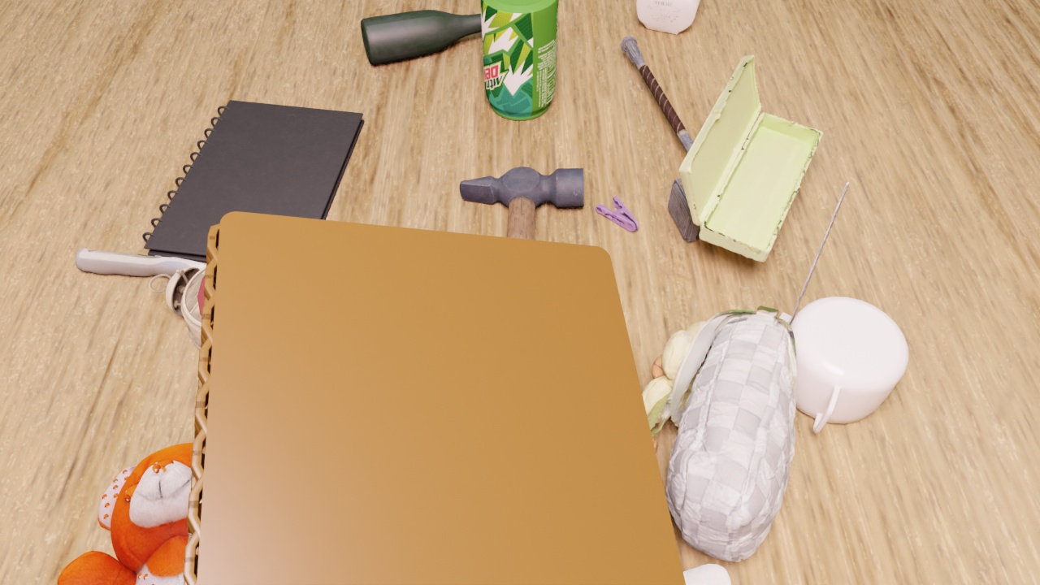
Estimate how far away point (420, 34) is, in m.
0.91
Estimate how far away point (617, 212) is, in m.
0.76
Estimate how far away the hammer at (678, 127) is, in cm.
83.2
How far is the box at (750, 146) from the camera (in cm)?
71.5
